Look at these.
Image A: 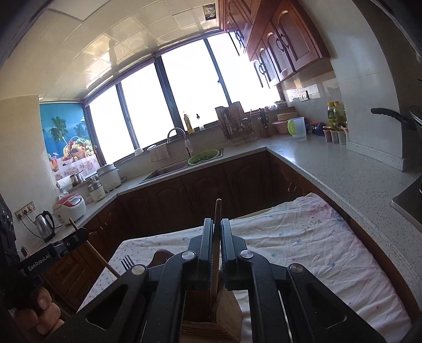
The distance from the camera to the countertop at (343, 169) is 0.45 metres.
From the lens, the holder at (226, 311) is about 0.15 metres away.
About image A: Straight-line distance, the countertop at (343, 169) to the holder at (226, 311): 0.58 metres.
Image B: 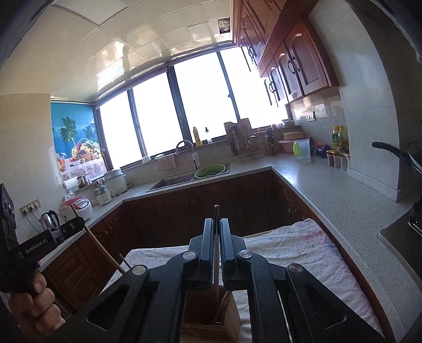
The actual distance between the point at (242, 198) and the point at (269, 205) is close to 0.24 metres.
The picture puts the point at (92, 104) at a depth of 1.80 metres.
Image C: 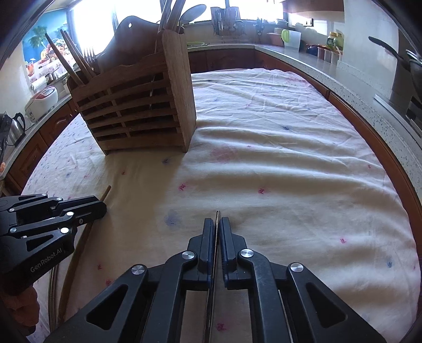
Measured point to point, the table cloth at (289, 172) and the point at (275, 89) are 0.25 metres apart.
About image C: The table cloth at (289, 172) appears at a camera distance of 0.15 metres.
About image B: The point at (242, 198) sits 1.31 metres from the camera.
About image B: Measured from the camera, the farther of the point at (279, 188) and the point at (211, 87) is the point at (211, 87).
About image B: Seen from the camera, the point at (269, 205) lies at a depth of 1.30 metres.
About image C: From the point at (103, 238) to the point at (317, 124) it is 0.31 metres.
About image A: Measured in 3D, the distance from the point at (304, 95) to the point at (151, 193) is 1.66 metres.
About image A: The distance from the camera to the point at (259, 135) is 1.52 metres.
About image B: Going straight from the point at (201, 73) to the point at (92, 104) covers 1.76 metres.
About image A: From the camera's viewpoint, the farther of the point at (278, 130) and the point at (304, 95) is the point at (278, 130).
